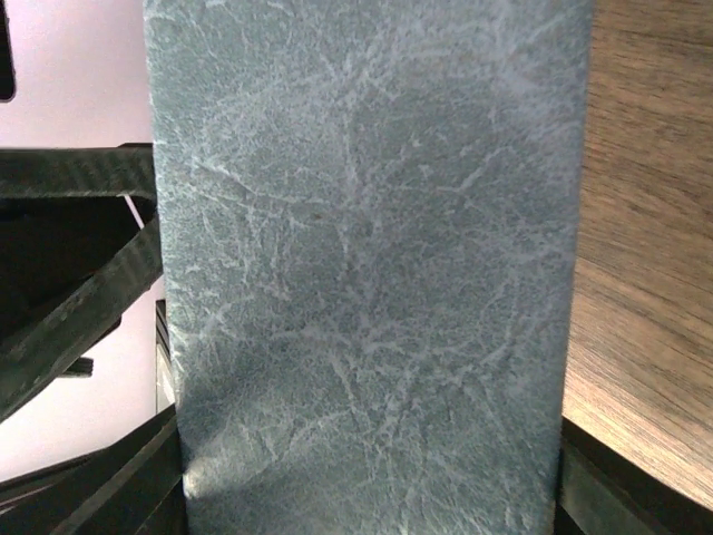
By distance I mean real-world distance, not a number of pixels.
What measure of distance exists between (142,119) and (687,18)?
0.54 meters

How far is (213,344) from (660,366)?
13.1 centimetres

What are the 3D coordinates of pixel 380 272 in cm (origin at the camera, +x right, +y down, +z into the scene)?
(0.4, 0.1, 6.8)

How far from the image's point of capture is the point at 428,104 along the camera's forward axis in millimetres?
63

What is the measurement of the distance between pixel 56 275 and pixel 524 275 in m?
0.14

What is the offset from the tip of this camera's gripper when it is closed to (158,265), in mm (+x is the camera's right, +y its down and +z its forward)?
(-48, -35, 7)

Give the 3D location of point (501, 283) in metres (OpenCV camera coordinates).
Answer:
(0.022, 0.002, 0.066)

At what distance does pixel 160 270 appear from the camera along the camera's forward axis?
103 mm

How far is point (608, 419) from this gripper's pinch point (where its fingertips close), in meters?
0.10

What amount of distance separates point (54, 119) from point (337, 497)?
55.0cm

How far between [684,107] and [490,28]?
0.303 feet

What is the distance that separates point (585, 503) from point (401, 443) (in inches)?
1.24

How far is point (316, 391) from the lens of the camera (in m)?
0.07

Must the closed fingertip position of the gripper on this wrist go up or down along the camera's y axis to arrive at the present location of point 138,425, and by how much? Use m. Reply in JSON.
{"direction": "down", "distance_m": 0.246}

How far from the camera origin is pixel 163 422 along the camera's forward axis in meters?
0.08

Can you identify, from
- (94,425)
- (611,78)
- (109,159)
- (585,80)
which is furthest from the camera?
(94,425)

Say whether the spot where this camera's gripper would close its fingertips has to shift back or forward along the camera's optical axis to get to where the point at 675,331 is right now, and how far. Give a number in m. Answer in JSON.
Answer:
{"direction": "forward", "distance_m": 0.031}

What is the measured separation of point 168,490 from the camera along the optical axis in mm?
78

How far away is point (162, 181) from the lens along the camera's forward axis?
6.9 cm

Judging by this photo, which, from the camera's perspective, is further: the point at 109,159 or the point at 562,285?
the point at 109,159

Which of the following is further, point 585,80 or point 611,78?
point 611,78

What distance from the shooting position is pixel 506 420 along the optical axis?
2.75 inches

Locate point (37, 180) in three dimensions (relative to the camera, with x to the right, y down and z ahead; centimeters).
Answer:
(-6.8, -1.9, 9.2)

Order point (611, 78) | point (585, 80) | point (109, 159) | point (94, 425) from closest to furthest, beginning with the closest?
point (585, 80), point (109, 159), point (611, 78), point (94, 425)

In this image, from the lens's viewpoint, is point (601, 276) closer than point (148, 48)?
No

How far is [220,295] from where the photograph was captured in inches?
2.79

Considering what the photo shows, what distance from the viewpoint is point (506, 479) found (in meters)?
0.07
